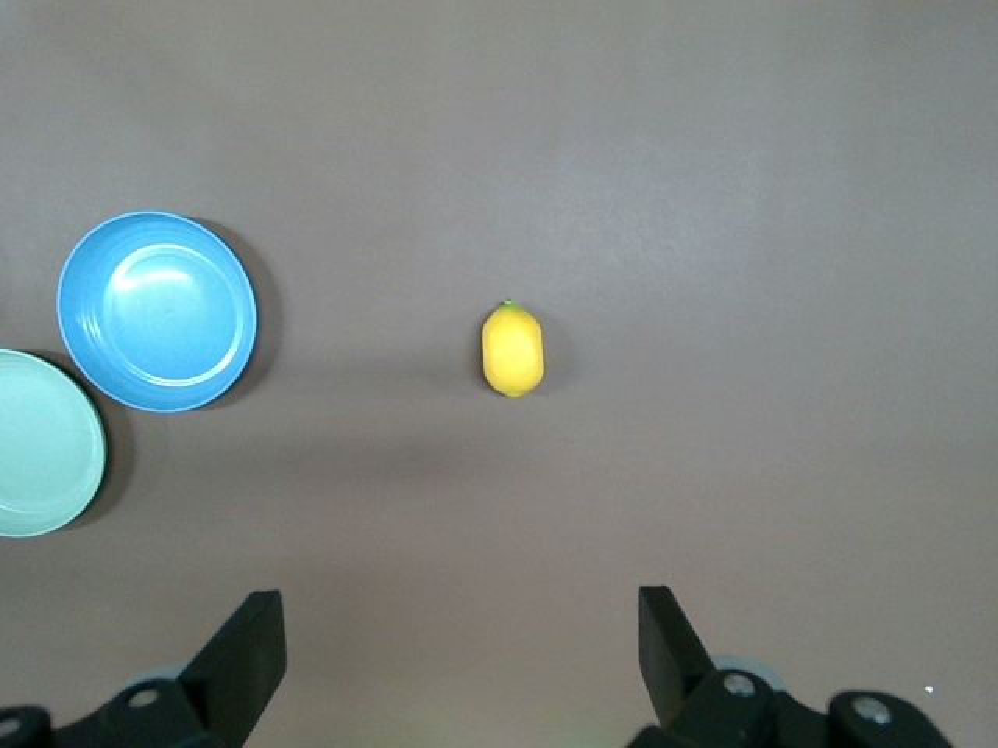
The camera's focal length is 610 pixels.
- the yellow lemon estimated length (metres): 0.090
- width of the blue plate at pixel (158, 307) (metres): 0.196
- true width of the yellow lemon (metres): 0.053
